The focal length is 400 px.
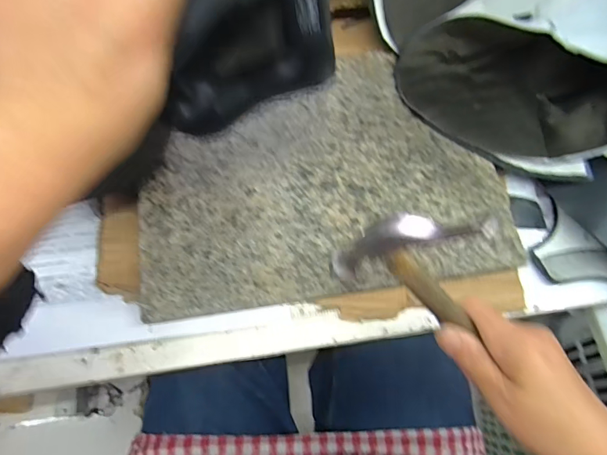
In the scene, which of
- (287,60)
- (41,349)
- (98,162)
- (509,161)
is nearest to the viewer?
(98,162)

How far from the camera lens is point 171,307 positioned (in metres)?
0.39

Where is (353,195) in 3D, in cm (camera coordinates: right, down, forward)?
(5.5, -3.5, 43.8)

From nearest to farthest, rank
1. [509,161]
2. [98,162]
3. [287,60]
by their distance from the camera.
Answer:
1. [98,162]
2. [287,60]
3. [509,161]

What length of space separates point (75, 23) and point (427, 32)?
40.5 centimetres

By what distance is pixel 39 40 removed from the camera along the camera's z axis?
186 millimetres

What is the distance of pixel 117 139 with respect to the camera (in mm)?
215

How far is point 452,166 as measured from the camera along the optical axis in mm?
457

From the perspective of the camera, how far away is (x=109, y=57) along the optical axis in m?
0.20

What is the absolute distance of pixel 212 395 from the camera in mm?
444

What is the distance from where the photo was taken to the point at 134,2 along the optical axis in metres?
0.20

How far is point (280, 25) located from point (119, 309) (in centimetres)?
31.6

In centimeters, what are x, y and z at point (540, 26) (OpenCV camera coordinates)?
(23.6, -20.0, 39.7)

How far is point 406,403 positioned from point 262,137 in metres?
0.35

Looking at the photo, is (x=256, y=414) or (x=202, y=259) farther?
(x=256, y=414)

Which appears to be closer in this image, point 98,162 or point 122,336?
point 98,162

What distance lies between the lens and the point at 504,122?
1.506 feet

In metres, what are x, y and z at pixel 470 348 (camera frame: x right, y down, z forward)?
(0.118, 0.085, 0.281)

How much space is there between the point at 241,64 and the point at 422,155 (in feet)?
0.78

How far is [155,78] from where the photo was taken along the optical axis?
21.5cm

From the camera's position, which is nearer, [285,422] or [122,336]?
[122,336]

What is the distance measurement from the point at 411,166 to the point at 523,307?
191 mm
